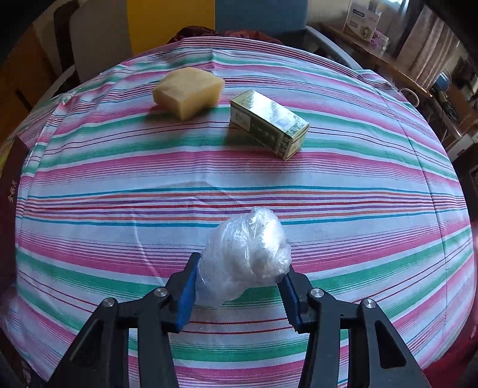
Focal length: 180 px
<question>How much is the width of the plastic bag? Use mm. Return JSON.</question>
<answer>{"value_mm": 53}</answer>
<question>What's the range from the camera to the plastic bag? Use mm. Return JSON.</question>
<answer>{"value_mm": 89}</answer>
